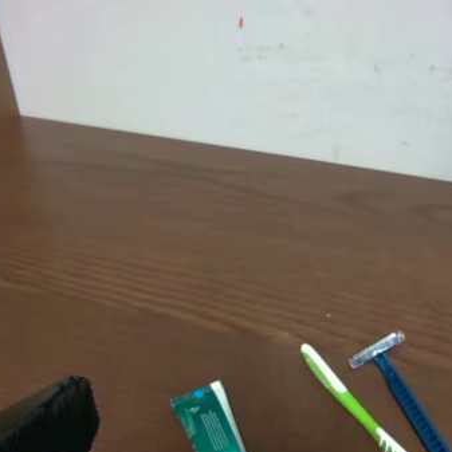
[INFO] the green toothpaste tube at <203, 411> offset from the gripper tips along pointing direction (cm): 12.0
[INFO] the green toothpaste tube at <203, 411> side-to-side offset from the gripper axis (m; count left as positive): +0.053
